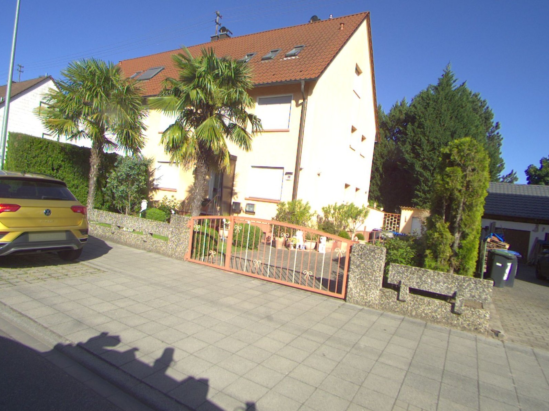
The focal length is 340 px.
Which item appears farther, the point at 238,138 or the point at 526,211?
the point at 526,211

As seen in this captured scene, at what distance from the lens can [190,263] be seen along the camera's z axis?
7.27 meters

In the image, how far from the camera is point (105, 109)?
11.0m

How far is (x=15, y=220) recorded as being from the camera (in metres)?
4.99

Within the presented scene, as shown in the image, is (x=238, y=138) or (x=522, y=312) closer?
(x=522, y=312)

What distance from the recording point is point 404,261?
5556mm

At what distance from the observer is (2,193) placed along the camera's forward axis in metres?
5.05

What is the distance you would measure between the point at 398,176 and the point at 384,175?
1.67 meters

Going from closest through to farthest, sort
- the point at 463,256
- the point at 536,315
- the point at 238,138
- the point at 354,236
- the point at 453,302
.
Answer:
the point at 463,256 < the point at 453,302 < the point at 536,315 < the point at 238,138 < the point at 354,236

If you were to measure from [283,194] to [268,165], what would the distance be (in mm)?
1308

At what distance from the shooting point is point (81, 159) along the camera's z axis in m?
13.4

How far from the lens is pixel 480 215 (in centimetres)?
526

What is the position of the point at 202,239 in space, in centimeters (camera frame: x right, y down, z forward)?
(-172, 79, 795)

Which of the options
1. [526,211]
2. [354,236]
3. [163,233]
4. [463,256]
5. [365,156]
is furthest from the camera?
[526,211]

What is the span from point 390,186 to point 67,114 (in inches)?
1337

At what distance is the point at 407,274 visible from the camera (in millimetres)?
5144

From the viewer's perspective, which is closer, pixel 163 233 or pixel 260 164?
pixel 163 233

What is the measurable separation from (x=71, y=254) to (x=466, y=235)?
265 inches

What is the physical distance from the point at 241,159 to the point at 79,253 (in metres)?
8.66

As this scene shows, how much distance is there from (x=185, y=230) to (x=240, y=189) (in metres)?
6.85

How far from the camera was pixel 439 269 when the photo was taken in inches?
200

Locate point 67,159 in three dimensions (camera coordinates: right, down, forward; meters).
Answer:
(-8.03, -1.74, 12.86)

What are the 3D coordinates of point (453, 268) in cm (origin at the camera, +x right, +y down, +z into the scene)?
(265, 90, 512)
